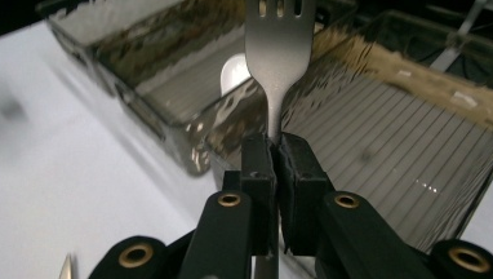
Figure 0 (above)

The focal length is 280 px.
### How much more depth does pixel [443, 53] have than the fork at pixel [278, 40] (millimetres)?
208 mm farther.

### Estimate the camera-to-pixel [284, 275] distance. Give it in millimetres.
212 mm.

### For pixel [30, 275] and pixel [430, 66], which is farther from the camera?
Pixel [430, 66], it's more distant.

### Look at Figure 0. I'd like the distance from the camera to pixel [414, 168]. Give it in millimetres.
I'd estimate 263 mm.

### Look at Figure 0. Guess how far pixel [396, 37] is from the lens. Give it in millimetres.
311 mm.

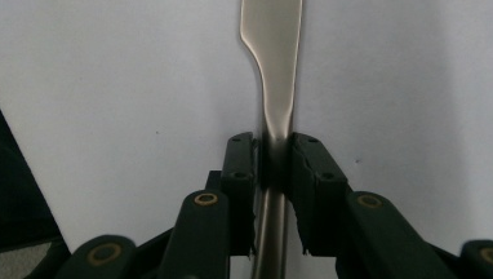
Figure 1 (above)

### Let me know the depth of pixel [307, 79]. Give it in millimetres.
It's about 101 mm away.

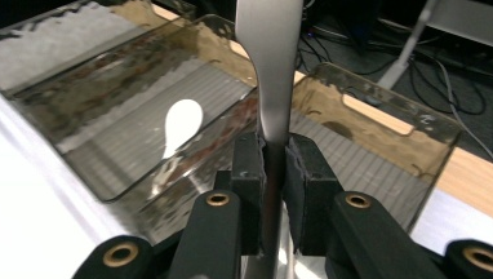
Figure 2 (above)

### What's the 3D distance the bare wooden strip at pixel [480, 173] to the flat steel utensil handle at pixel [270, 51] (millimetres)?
They're about 362 mm apart.

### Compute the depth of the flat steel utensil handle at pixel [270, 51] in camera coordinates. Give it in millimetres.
The depth is 77 mm.

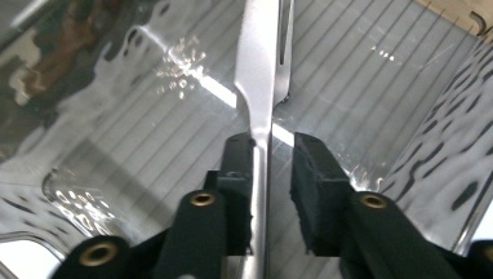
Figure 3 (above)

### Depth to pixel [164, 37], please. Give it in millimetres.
162 mm.

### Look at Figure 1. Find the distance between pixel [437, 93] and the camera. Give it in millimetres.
Looks like 104 mm.

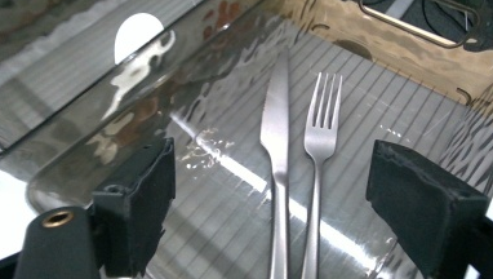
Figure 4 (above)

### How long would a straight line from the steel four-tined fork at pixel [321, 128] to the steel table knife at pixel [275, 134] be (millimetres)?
About 36 mm apart.

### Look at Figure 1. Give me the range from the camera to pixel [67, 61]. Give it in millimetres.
Its depth is about 97 mm.

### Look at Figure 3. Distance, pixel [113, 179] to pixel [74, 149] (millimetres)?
Around 30 mm, point to point.

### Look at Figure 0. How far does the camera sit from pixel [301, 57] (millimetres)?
It's roughly 79 mm from the lens.

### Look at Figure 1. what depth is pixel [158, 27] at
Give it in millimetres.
Pixel [158, 27] sits about 96 mm away.

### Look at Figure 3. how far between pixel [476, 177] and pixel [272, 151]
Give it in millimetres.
My estimate is 92 mm.

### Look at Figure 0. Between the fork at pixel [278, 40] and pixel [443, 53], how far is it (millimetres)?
About 291 mm.

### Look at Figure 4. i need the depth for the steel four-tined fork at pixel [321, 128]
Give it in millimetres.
Depth: 213 mm.

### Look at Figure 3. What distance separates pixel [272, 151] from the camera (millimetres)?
Maybe 162 mm.

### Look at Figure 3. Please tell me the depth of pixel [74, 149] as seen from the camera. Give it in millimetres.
Pixel [74, 149] sits about 159 mm away.

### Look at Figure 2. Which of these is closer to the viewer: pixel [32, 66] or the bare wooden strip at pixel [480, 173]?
That's the bare wooden strip at pixel [480, 173].

